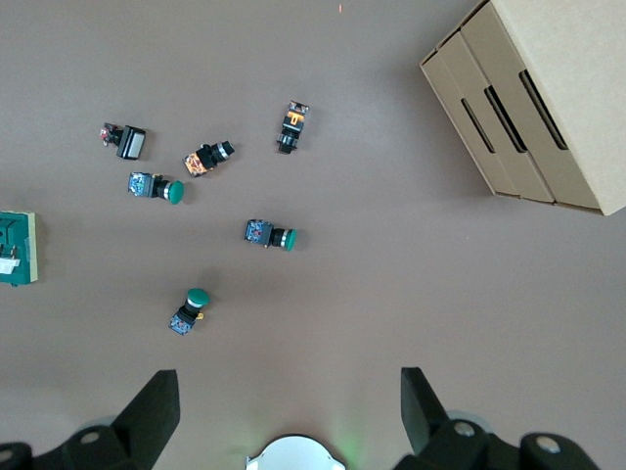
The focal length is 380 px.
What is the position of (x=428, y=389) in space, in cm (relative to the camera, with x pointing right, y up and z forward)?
(3.9, -5.3, 13.0)

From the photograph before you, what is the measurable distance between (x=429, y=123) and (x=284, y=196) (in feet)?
0.849

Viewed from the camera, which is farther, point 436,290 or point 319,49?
point 436,290

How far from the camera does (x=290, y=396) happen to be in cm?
69.1

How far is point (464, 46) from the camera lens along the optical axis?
42.6 cm

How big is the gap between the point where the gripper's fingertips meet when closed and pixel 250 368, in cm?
55.8

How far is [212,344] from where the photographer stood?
673 mm

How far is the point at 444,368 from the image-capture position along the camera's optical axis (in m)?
0.676

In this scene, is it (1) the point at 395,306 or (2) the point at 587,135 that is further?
(1) the point at 395,306

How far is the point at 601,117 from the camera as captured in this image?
0.352 meters

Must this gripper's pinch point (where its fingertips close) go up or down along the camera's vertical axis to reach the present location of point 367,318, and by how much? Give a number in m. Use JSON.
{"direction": "down", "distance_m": 0.083}

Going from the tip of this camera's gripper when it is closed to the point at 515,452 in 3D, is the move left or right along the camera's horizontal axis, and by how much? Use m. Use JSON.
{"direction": "right", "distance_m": 0.064}

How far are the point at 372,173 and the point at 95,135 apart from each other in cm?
45.1

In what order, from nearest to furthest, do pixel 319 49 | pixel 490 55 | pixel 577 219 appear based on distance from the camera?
pixel 490 55 < pixel 319 49 < pixel 577 219

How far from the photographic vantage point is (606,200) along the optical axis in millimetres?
366

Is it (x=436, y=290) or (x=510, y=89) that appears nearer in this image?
(x=510, y=89)

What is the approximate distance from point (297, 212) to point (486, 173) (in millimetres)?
307

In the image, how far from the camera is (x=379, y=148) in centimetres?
60.4

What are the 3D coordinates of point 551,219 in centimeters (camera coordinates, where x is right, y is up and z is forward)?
(39.0, 2.8, 62.1)

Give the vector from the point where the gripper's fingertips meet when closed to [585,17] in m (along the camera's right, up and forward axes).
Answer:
(0.252, 0.256, 0.172)

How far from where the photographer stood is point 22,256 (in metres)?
0.615

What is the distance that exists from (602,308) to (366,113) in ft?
1.730

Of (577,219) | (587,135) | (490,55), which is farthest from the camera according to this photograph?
(577,219)

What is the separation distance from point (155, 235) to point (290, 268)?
0.236m

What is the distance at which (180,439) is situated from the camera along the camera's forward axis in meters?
0.712

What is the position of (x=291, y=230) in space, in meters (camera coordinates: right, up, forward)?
(-0.038, 0.010, 0.614)

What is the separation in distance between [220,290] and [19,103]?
43.8 centimetres
